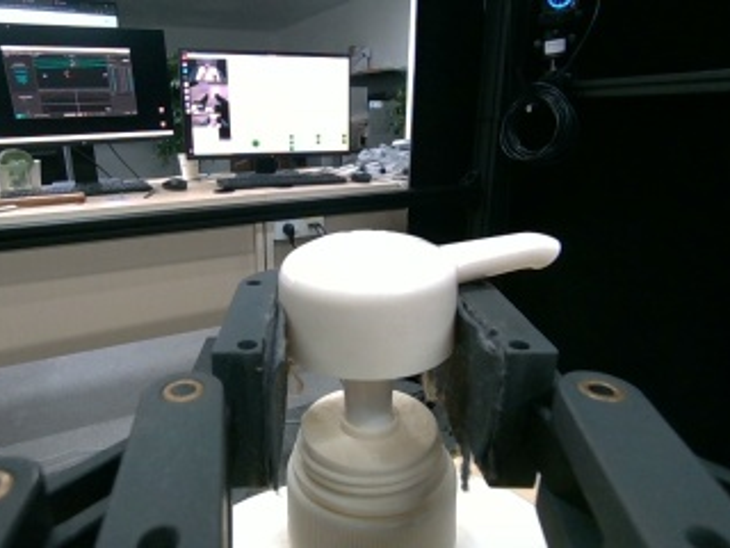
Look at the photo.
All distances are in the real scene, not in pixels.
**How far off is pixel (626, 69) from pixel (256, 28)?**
226.0 in

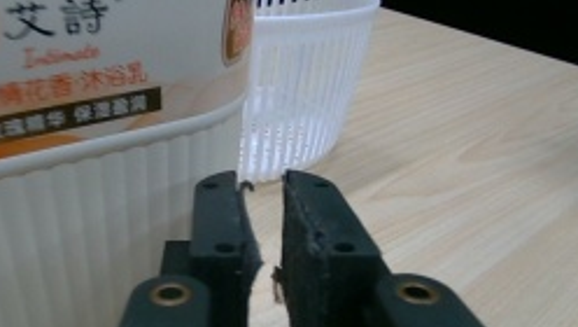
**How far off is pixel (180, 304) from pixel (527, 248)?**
9.6 in

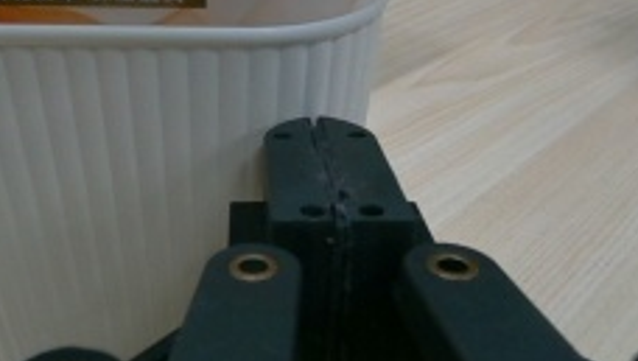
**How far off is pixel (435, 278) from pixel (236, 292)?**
0.9 in

